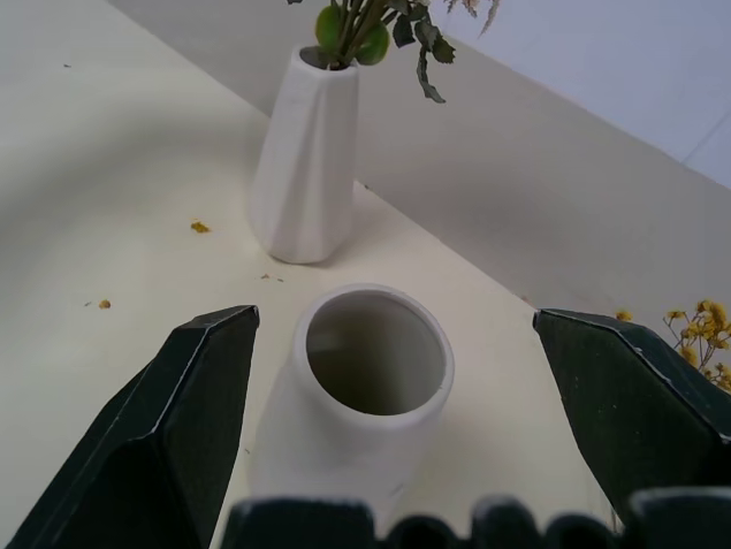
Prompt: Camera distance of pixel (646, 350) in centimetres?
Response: 7.1 centimeters

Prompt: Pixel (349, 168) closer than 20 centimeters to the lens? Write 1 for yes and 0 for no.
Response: 0

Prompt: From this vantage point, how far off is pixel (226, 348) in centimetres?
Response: 8.0 centimeters

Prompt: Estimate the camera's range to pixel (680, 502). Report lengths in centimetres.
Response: 4.8 centimeters

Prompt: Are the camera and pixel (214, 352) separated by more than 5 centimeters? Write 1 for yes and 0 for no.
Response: 1

